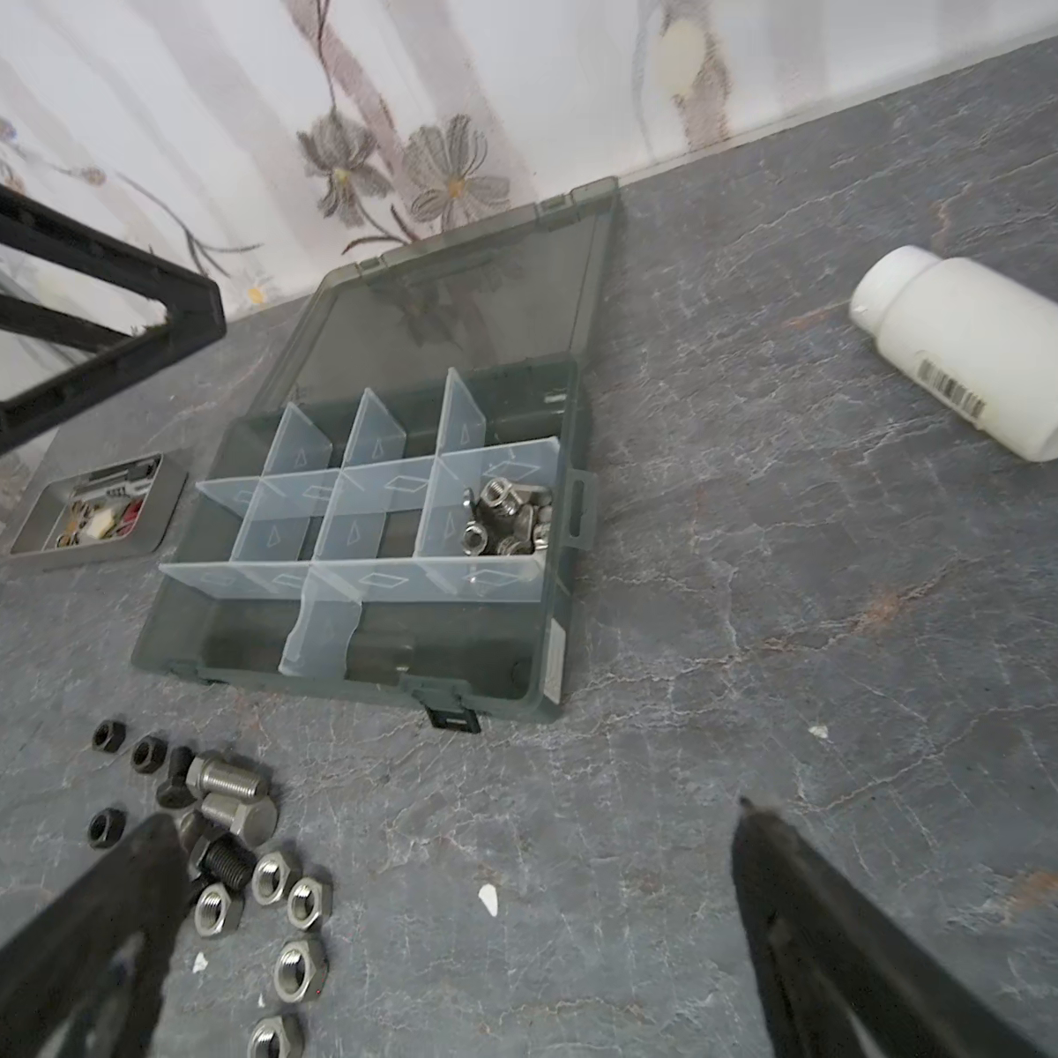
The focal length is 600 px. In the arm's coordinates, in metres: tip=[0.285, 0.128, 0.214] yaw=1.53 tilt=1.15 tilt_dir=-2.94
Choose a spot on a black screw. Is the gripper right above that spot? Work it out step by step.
Black screw: pixel (221, 862)
Going straight down, the gripper lands at: (686, 929)
Offset right in the picture ≈ -0.245 m
Offset up in the picture ≈ 0.031 m
Picture right, in the arm's axes = (cos(yaw), sin(yaw)) = (cos(1.53), sin(1.53)) = (0.041, 0.999)
Picture up, in the arm's axes = (-sin(yaw), cos(yaw)) = (-0.999, 0.041)
Move = offset right × picture right + offset up × picture up = -0.245 × (0.041, 0.999) + 0.031 × (-0.999, 0.041) = (-0.041, -0.243) m
Target = tip + move = (0.285, 0.128) + (-0.041, -0.243) = (0.244, -0.115) m
Length of the move = √((-0.041)² + (-0.243)²) = 0.246 m
Lined up (within 0.02 m)? 0.246 ≥ 0.02, so no
